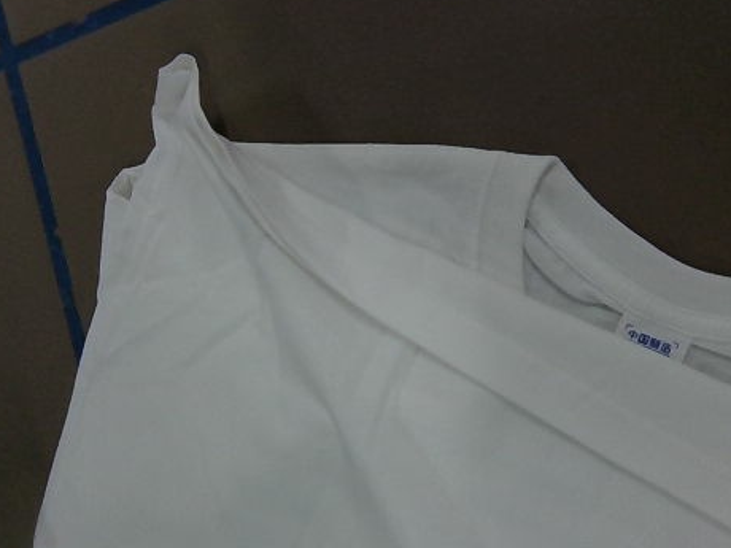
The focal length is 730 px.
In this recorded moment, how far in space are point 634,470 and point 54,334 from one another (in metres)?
0.312

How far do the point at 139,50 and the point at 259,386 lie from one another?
0.607ft

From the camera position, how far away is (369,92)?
13.61 inches

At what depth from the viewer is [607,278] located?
31.7 centimetres

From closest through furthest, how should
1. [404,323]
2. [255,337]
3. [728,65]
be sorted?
[728,65]
[404,323]
[255,337]

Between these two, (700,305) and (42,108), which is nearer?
(700,305)

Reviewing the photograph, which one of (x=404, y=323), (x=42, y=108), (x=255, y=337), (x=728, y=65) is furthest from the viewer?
(x=42, y=108)

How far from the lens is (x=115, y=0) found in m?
0.383

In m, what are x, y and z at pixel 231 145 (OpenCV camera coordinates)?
(-0.067, -0.064, 0.365)

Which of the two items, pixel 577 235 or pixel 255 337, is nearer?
pixel 577 235

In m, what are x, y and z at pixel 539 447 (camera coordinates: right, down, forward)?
(0.078, 0.078, 0.330)

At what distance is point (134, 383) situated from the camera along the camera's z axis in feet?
1.300

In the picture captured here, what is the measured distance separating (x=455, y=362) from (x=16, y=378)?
10.26 inches

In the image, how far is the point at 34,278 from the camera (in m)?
0.416

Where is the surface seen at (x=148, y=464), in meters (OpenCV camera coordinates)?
(-0.117, 0.103, 0.396)

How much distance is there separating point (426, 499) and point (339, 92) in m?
0.197

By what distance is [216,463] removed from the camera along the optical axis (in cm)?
38.3

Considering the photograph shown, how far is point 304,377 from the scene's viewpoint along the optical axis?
364 mm

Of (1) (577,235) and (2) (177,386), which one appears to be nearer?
(1) (577,235)

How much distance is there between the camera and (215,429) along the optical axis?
38.2 cm

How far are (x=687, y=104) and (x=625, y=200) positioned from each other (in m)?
0.046

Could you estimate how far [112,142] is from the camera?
39.1cm

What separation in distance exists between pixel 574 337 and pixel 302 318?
0.129m
